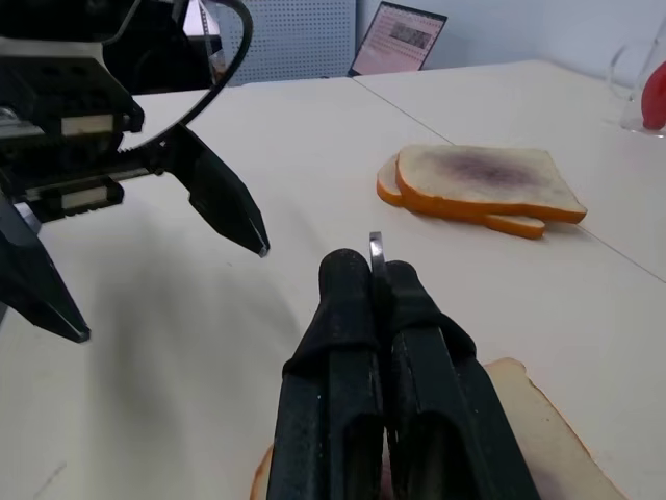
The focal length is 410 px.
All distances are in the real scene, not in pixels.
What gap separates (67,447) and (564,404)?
0.725ft

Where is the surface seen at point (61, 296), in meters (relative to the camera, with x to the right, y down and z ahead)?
(-0.077, 0.013, 0.117)

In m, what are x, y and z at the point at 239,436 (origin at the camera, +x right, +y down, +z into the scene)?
(-0.039, 0.081, 0.177)

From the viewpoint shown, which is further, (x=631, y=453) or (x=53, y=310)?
(x=631, y=453)

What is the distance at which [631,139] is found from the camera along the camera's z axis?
0.462 meters

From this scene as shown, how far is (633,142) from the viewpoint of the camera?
45.6 centimetres

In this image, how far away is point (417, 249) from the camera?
0.948ft

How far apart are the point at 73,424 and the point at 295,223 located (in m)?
0.190

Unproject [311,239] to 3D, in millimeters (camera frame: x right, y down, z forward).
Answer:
(-13, -9, 300)

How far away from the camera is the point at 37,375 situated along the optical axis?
20.3 centimetres

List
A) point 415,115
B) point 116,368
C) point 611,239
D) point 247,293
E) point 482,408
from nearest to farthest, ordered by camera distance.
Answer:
point 482,408 < point 116,368 < point 247,293 < point 611,239 < point 415,115

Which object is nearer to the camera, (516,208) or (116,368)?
(116,368)

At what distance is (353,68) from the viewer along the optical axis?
121.3 centimetres

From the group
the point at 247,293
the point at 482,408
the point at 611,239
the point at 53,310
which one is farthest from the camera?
the point at 611,239

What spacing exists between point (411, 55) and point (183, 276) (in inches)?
36.90

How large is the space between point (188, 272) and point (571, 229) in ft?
0.920

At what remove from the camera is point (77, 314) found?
118mm

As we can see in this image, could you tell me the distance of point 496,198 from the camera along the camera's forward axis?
29.8cm

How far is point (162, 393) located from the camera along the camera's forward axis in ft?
0.639

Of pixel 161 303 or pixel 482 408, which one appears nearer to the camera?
pixel 482 408

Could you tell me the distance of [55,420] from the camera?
18.4 centimetres

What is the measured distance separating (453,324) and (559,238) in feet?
0.901

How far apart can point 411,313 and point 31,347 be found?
232mm
